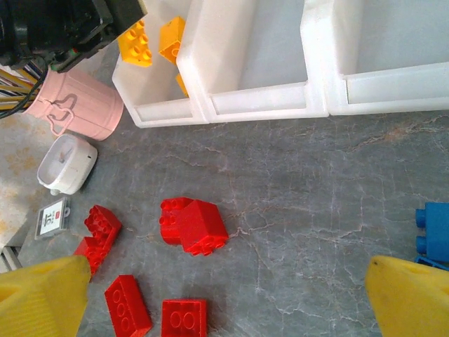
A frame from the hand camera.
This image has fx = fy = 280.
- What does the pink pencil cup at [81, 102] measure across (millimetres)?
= 116
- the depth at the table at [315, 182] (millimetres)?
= 229
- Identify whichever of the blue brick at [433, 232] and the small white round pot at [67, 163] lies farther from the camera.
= small white round pot
